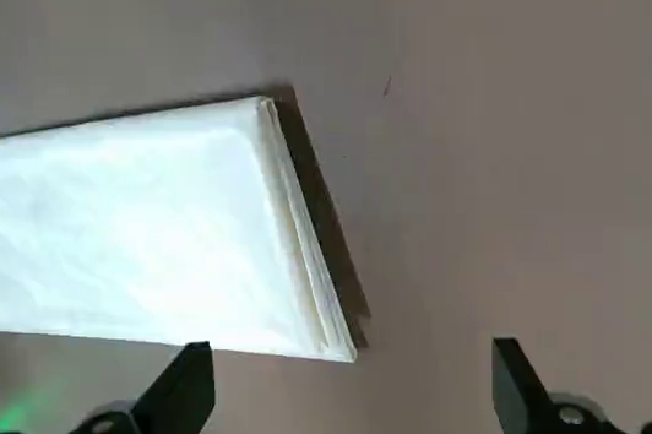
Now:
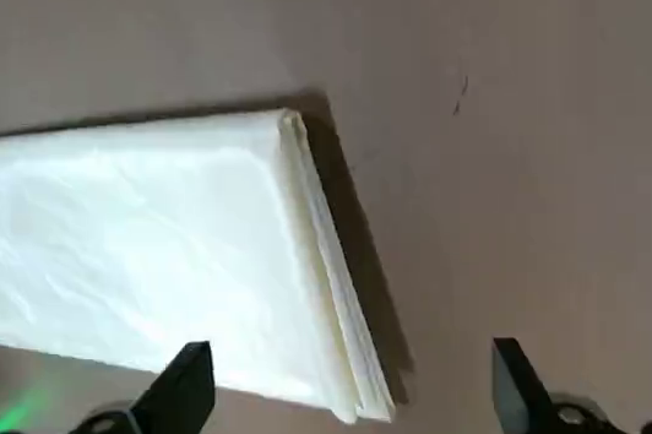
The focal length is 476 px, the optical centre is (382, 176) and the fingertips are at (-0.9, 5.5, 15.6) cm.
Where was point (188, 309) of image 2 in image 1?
[182, 277]
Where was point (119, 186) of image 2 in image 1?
[124, 170]
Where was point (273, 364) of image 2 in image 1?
[256, 320]
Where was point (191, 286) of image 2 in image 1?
[185, 255]
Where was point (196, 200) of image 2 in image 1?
[189, 177]
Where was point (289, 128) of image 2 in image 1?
[265, 111]
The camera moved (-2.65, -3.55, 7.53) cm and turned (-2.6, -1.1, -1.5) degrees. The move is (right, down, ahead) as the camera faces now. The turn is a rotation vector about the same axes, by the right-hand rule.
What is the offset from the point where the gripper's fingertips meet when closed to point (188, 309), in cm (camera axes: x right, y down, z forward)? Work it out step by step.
Same point in image 1: (182, 277)
Lens distortion: small
Without the rotation = (182, 277) rotated by (2.6, 1.1, 1.5) degrees = (192, 249)
Disparity in y = 249 − 309 = -60 px
Pixels from centre = 249 − 176 = 73 px
Depth = (focal length × move down − pixels from centre × move ahead) ÷ disparity = (476 × (-3.55) − 73 × 7.53) ÷ (-60) = (-1689.8 − 549.69) ÷ (-60) = -2239.49 ÷ (-60) = 37.3 cm
Right of the camera ≈ -15.4 cm
Down from the camera ≈ 10.5 cm
From the fingertips = (right, down, depth) − fingertips = (-15.4, 10.5, 37.3) − (-0.9, 5.5, 15.6) = (-14.5, 5.0, 21.7) cm
Between the fingers? no
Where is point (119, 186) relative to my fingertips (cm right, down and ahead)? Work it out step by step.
Same point in image 1: (124, 170)
Lens distortion: small
Without the rotation = (124, 170) rotated by (2.6, 1.1, 1.5) degrees = (136, 142)
Disparity in y = 142 − 186 = -44 px
Pixels from centre = 142 − 176 = -34 px
Depth = (focal length × move down − pixels from centre × move ahead) ÷ disparity = (476 × (-3.55) − (-34) × 7.53) ÷ (-44) = (-1689.8 − (-256.02)) ÷ (-44) = -1433.78 ÷ (-44) = 32.6 cm
Right of the camera = (x − centre x) × depth ÷ focal length = (119 − 382) × 32.6 ÷ 476 = -18.0 cm
Down from the camera = (y − centre y) × depth ÷ focal length = (186 − 176) × 32.6 ÷ 476 = 0.7 cm
From the fingertips = (right, down, depth) − fingertips = (-18.0, 0.7, 32.6) − (-0.9, 5.5, 15.6) = (-17.1, -4.8, 17.0) cm
Between the fingers? no
